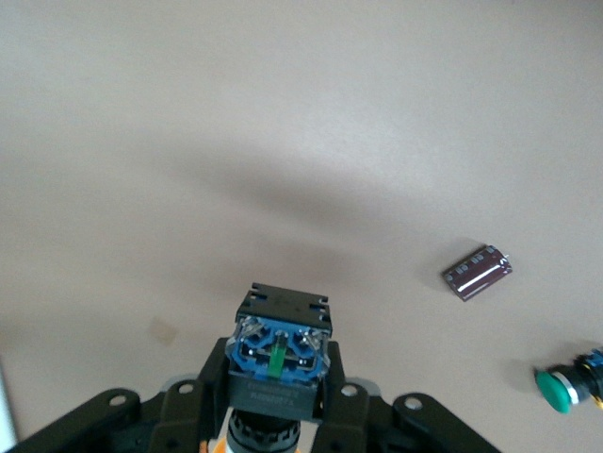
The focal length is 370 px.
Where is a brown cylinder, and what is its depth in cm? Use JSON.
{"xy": [479, 272], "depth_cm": 32.2}
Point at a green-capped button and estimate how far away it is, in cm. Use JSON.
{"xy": [563, 389], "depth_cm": 33.6}
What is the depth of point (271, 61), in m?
0.323
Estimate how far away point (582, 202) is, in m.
0.327
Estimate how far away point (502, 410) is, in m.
0.371
